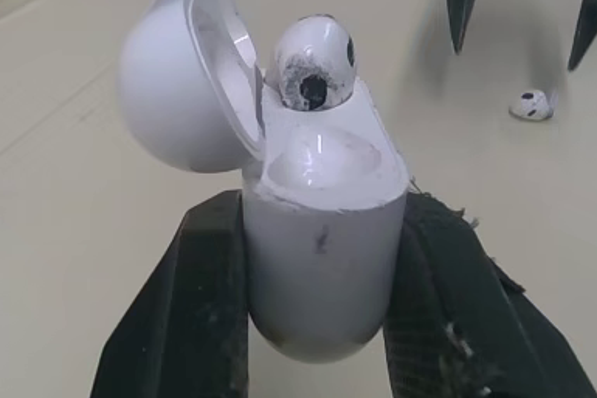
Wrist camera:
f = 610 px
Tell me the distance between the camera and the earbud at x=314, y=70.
About 3.1 inches.
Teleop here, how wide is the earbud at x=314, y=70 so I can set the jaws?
About 0.4 inches across.
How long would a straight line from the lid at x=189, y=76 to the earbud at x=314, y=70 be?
Straight line: 0.7 inches.
